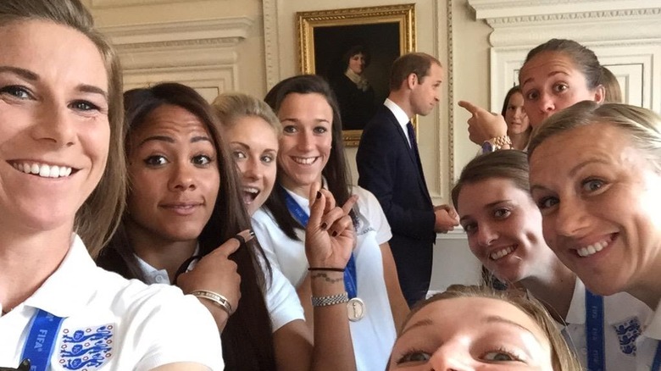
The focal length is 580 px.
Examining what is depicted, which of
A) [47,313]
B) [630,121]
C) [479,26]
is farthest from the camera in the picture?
[479,26]

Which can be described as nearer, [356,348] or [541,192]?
[541,192]

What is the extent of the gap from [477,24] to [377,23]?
757 millimetres

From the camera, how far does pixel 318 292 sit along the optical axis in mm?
1750

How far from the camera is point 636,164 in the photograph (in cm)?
127

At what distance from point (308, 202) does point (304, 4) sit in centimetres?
290

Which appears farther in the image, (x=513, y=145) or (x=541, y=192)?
(x=513, y=145)

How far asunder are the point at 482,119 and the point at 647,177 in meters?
1.67

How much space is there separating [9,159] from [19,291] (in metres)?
0.26

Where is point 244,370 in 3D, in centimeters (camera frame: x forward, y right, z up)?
(154, -23, -49)

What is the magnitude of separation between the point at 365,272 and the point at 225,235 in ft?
1.92

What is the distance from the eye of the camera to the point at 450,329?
1065mm

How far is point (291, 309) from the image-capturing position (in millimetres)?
1673

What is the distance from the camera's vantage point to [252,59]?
488cm

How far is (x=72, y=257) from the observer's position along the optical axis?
1.16m

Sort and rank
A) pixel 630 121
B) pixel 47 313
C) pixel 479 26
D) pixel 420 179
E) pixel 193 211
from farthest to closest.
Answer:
pixel 479 26 > pixel 420 179 > pixel 193 211 > pixel 630 121 > pixel 47 313

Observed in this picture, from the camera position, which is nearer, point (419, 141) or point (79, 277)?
point (79, 277)

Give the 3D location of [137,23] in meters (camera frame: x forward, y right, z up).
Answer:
(4.95, -1.64, 1.38)

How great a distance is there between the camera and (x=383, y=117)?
127 inches

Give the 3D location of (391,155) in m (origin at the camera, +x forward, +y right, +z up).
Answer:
(3.12, 0.32, 0.16)

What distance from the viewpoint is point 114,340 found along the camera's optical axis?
1042 millimetres

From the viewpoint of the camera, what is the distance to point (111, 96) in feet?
4.20

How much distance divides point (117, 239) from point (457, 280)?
345cm
